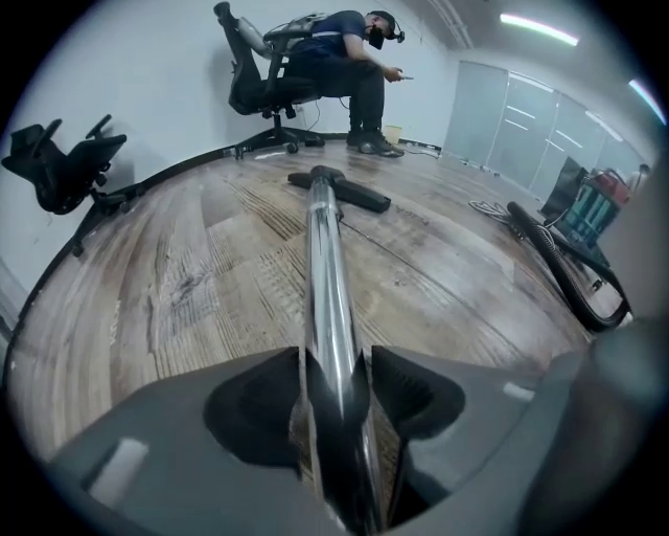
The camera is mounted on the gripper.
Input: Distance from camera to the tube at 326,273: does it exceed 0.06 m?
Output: yes
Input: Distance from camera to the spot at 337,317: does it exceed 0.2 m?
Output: no
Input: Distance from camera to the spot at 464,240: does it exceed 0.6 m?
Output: no
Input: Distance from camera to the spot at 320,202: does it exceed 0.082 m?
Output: yes
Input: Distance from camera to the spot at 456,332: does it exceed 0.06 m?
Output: yes
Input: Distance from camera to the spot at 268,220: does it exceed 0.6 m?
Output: no
